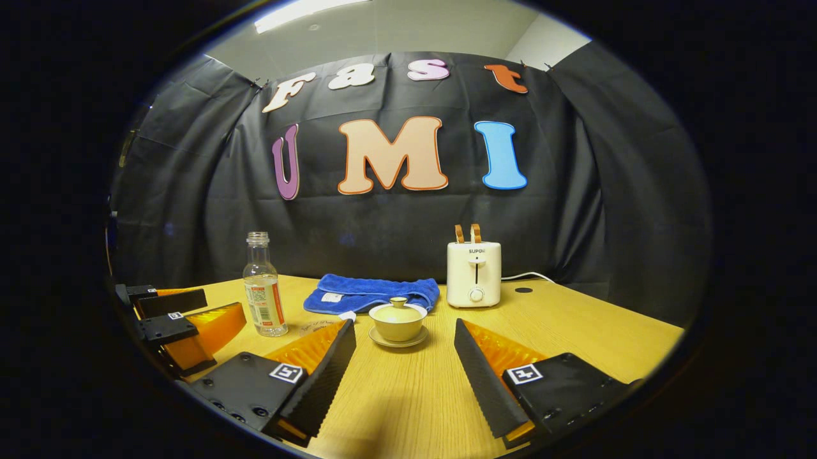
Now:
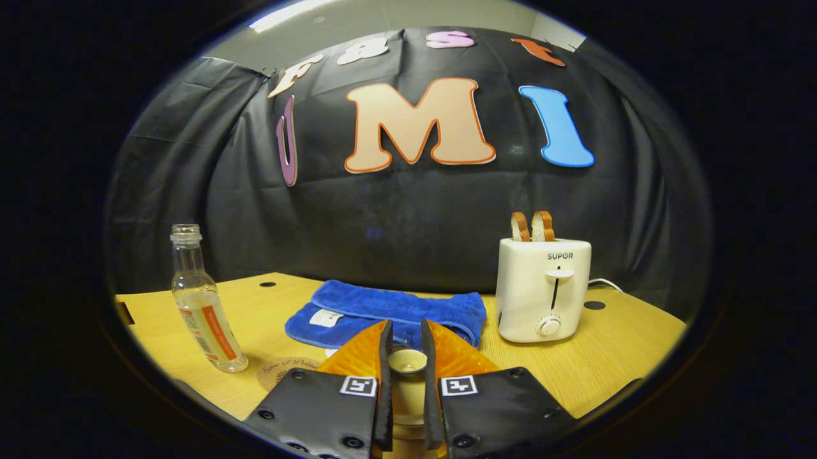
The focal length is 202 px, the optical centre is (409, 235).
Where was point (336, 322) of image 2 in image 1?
[341, 298]
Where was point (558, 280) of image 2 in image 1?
[477, 265]
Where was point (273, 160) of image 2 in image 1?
[269, 175]
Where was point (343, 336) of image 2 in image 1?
[348, 306]
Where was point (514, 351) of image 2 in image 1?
[457, 313]
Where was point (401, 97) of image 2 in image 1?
[382, 133]
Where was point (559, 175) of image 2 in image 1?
[496, 196]
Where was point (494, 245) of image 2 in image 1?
[444, 247]
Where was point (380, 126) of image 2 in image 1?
[365, 158]
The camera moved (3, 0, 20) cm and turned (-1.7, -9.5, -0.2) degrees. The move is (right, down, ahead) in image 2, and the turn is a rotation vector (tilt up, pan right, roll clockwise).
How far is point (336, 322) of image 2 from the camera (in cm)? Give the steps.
Match in image 1: (341, 298)
Lens distortion: too large to triangulate
Depth ≈ 30.6 cm
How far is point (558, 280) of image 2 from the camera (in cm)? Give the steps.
Match in image 1: (477, 265)
Lens distortion: too large to triangulate
Depth ≈ 20.8 cm
